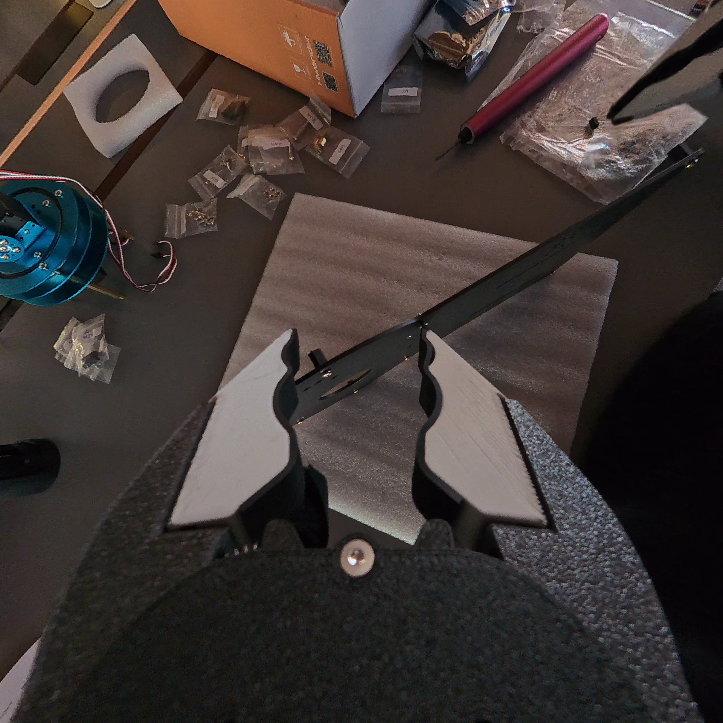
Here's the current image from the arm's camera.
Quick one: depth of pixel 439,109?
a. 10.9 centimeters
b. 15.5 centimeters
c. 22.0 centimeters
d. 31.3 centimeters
d. 31.3 centimeters
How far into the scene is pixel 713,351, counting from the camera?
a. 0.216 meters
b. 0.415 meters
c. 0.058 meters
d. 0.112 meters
a. 0.216 meters
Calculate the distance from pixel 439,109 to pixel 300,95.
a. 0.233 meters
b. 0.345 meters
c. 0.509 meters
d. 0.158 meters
d. 0.158 meters
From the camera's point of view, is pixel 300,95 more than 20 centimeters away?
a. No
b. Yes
b. Yes
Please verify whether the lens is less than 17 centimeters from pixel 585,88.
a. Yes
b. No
b. No
